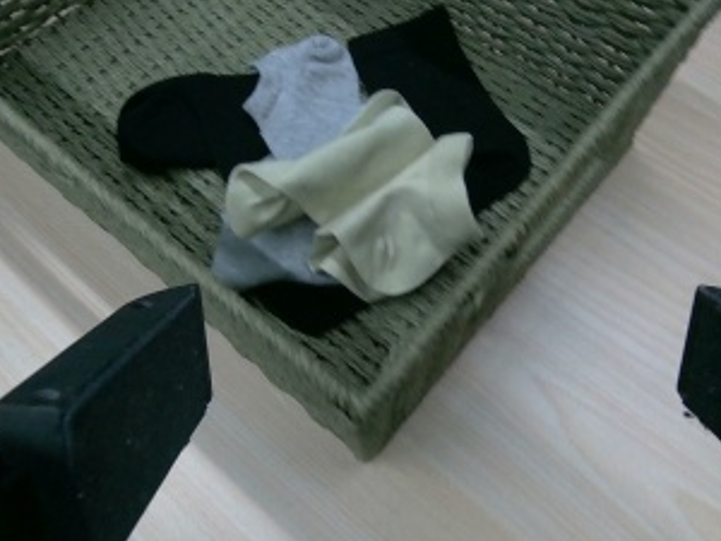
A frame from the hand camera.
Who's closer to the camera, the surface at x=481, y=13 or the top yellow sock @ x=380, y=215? The top yellow sock @ x=380, y=215.
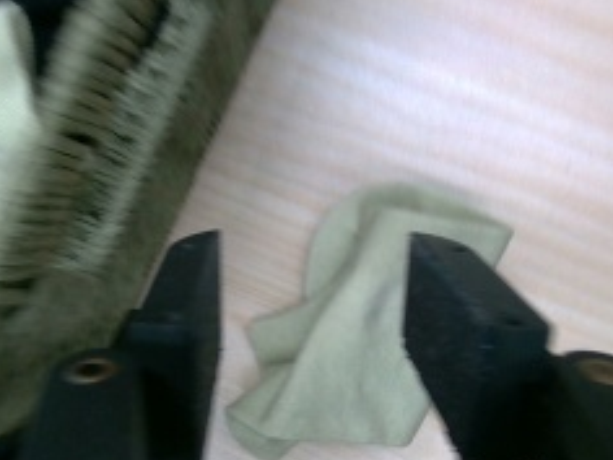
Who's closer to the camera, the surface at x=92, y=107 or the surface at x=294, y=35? The surface at x=92, y=107.
